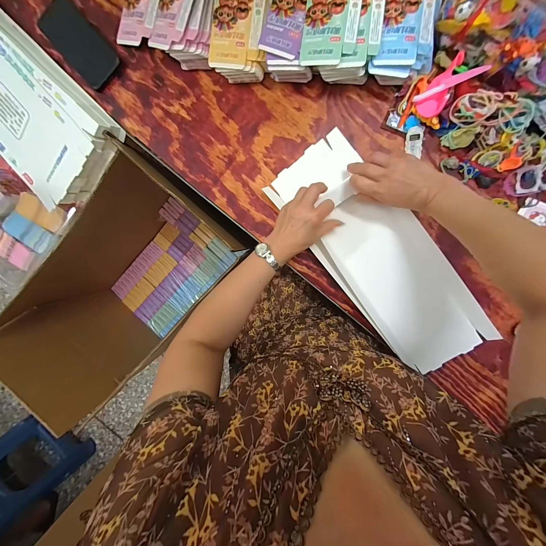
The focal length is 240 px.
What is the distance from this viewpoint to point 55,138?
0.46 m

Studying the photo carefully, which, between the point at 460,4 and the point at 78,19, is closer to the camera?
the point at 460,4

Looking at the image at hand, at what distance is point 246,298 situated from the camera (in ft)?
1.21

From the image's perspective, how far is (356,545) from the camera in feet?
0.49

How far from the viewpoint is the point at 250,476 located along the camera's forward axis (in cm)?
17.8

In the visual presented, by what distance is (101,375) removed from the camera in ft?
2.08

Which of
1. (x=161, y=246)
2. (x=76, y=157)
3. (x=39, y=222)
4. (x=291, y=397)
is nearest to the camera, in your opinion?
(x=291, y=397)

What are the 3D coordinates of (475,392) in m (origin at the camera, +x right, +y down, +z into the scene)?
(0.392, 0.231, 0.470)

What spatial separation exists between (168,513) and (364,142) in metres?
0.55

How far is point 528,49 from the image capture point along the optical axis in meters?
0.35

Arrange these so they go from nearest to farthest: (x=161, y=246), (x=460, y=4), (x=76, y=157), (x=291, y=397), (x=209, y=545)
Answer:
1. (x=209, y=545)
2. (x=291, y=397)
3. (x=460, y=4)
4. (x=76, y=157)
5. (x=161, y=246)

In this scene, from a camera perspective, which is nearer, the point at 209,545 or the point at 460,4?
the point at 209,545

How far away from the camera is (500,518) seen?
0.511ft

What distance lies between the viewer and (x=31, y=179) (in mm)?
504

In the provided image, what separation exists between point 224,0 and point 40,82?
0.35 meters

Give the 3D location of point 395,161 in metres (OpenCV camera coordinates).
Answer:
(0.186, -0.168, 0.368)

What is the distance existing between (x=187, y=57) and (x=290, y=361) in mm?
531

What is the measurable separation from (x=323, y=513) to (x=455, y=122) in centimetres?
54.6

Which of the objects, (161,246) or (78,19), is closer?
(78,19)

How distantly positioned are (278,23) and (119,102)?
324 millimetres

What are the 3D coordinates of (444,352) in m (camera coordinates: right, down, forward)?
(0.332, 0.155, 0.472)

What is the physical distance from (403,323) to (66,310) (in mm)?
961

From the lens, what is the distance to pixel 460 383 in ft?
1.55
